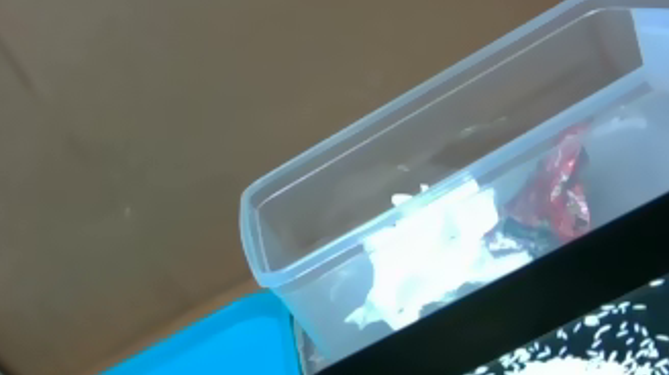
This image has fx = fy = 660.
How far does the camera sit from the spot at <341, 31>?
approximately 585 mm
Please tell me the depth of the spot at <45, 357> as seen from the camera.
approximately 655 mm
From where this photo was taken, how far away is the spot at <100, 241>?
approximately 619 mm
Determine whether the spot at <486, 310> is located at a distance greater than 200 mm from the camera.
yep
